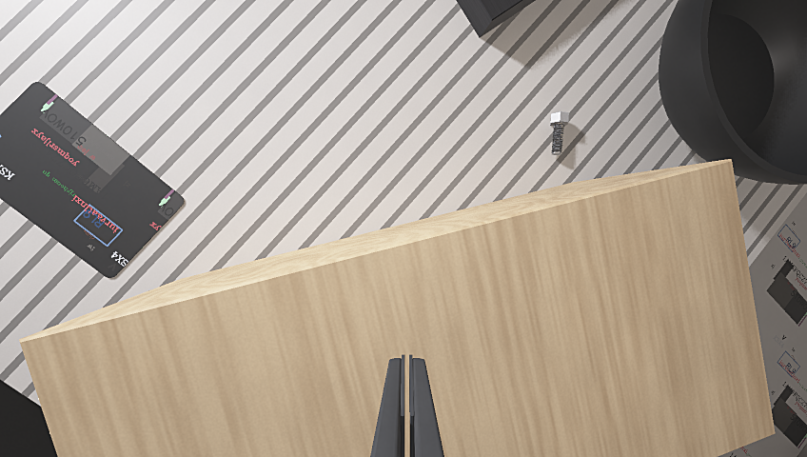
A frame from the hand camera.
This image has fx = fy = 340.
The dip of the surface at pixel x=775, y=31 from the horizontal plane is 38 degrees.
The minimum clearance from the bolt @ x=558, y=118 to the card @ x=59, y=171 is 20.4 centimetres.
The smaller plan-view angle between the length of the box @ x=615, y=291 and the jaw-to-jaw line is 13 degrees.
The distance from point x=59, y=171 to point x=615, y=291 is 24.8 centimetres.
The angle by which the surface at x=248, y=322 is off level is 0 degrees.
